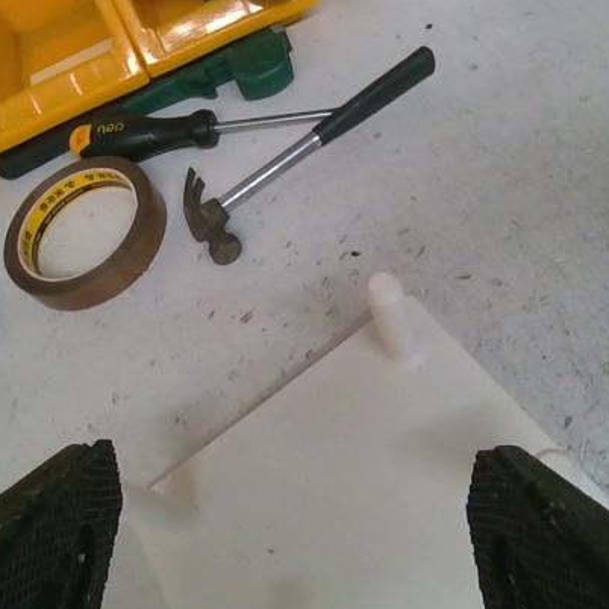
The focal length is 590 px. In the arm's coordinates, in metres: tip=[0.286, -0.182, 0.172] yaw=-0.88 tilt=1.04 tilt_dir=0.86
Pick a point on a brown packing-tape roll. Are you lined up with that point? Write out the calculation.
Brown packing-tape roll: pixel (82, 291)
Going straight down, the gripper lands at: (414, 573)
Offset right in the image ≈ -0.165 m
Offset up in the image ≈ 0.142 m
Image right, in the arm's axes = (cos(yaw), sin(yaw)) = (cos(-0.88), sin(-0.88)) = (0.637, -0.771)
Image up, in the arm's axes = (-sin(yaw), cos(yaw)) = (0.771, 0.637)
Move = offset right · image right + offset up · image up = -0.165 · (0.637, -0.771) + 0.142 · (0.771, 0.637) = (0.004, 0.218) m
Goal = tip + move = (0.286, -0.182) + (0.004, 0.218) = (0.290, 0.036) m
Length of the move = √(0.004² + 0.218²) = 0.218 m
Lined up (within 0.02 m)? 0.218 ≥ 0.02, so no
